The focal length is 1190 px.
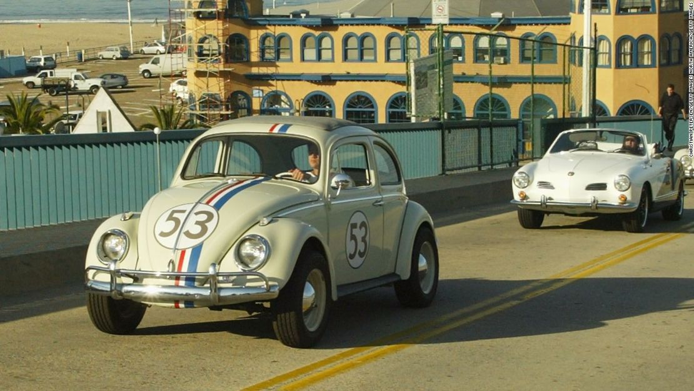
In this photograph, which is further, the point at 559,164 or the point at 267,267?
the point at 559,164

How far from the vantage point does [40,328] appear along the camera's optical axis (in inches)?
377

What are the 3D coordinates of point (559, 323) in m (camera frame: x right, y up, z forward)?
(1.76, -1.06, 9.78)

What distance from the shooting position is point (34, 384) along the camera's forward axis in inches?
295

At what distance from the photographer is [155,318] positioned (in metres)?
9.87

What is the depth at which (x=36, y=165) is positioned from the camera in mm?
13906

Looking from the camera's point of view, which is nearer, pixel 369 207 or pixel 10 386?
pixel 10 386

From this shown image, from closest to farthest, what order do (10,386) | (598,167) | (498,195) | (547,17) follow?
(10,386) → (598,167) → (498,195) → (547,17)

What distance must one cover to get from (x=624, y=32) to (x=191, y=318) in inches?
2427

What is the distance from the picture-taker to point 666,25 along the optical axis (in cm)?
6844

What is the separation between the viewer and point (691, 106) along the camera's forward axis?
35625 millimetres

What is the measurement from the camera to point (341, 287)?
30.5ft

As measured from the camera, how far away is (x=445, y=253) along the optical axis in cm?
1448

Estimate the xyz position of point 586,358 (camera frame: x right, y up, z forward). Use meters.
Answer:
(1.69, -1.16, 8.40)

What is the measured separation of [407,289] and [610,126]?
81.1ft

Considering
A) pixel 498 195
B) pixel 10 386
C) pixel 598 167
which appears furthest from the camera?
pixel 498 195

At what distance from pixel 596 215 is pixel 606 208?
2.36 meters

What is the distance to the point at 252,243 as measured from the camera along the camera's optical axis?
824 centimetres

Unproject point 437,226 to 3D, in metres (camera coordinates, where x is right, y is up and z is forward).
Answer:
(1.35, -0.47, 17.69)

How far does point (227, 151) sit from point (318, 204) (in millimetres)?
1150

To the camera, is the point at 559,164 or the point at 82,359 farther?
the point at 559,164

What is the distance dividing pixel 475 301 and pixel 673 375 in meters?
3.11

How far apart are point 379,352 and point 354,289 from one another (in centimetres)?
97
